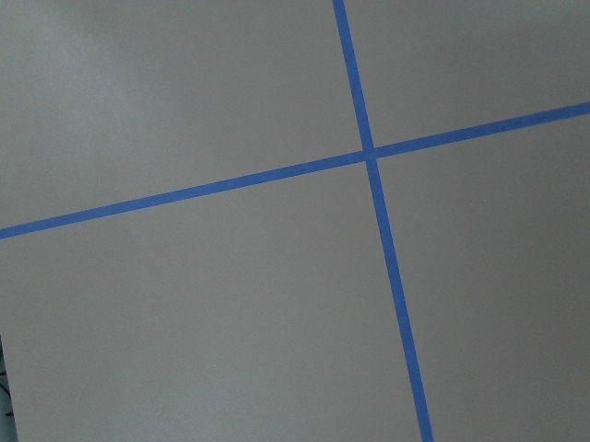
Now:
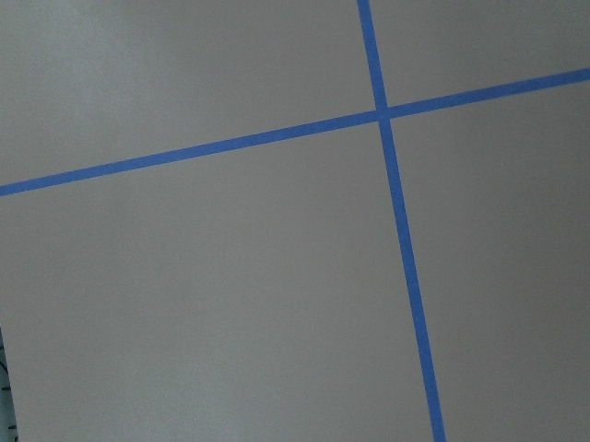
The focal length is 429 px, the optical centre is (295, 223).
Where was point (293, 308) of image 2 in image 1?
[288, 343]
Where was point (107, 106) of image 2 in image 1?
[106, 150]
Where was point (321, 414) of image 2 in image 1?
out of view
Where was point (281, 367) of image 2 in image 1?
[278, 401]
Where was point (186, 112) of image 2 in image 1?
[182, 155]
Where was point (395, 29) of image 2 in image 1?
[379, 74]
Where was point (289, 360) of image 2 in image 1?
[286, 393]
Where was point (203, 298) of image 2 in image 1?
[201, 334]
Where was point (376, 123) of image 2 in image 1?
[363, 163]
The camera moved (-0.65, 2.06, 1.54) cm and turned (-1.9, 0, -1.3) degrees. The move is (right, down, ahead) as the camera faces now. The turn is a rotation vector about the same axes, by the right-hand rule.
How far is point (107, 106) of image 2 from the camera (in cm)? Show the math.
In image 1: (106, 150)
Lens distortion: small
Without the rotation = (106, 150) rotated by (1.9, 0, 1.3) degrees = (107, 131)
Parallax in y = 131 - 106 = 25 px
Pixels from centre = 131 - 223 = -92 px
Depth = (focal length * move down - pixels from centre * move ahead) / parallax = (429 * 2.06 - (-92) * 1.54) / 25 = (883.74 - (-141.68)) / 25 = 1025.42 / 25 = 41.0 cm
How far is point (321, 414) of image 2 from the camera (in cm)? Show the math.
In image 1: out of view, so can't triangulate
Depth by eye ≈ 38.4 cm
